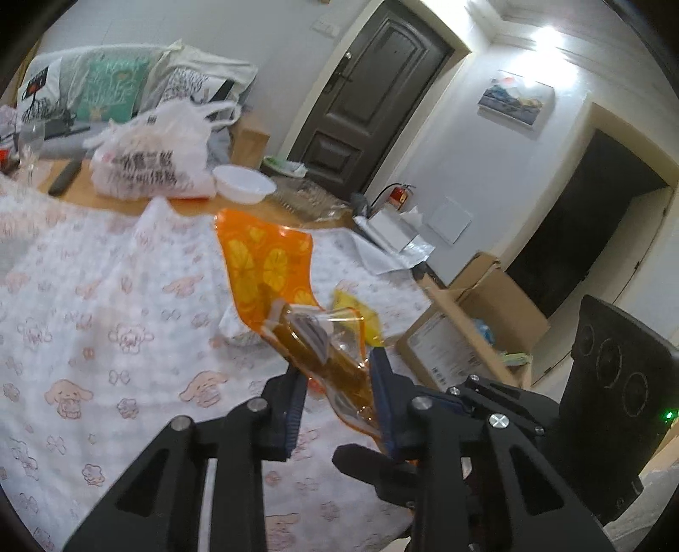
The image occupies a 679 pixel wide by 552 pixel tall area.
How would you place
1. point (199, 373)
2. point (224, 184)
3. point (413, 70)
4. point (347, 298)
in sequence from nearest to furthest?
point (199, 373), point (347, 298), point (224, 184), point (413, 70)

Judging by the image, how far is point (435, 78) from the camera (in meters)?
1.675

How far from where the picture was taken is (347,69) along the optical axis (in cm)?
147.3

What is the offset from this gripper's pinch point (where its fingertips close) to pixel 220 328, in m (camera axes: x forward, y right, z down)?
(0.094, -0.111, 0.004)

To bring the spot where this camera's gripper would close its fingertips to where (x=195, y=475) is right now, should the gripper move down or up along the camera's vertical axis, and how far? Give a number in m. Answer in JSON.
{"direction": "down", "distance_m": 0.022}

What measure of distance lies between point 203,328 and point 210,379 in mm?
58

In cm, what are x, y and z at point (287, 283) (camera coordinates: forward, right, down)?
(11.7, -2.3, -0.2)

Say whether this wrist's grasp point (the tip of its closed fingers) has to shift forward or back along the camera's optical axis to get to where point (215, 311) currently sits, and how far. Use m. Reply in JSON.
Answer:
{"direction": "forward", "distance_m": 0.130}

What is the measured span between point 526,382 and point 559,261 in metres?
2.906

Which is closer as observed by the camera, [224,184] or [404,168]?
[224,184]

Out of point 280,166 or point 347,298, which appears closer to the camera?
point 347,298

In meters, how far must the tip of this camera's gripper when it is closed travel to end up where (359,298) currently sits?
0.299

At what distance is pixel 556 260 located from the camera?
2132 millimetres

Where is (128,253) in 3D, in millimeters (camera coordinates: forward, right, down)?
(215, -231, -38)

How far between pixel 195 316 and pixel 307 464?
183 mm

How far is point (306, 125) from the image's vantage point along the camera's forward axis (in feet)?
5.693

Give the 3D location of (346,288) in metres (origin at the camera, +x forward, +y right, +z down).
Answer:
(0.428, 0.013, 0.002)

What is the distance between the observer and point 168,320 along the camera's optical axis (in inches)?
8.76

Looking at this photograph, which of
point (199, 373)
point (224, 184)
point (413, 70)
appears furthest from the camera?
point (413, 70)

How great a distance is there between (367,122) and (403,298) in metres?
2.004

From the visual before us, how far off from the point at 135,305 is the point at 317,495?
0.822 ft

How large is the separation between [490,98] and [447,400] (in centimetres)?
231.4

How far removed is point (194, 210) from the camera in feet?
1.244

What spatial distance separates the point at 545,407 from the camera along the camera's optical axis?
0.117 metres

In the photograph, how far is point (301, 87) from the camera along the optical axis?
1331mm

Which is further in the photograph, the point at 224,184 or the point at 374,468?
the point at 224,184

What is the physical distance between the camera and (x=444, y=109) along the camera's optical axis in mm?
1756
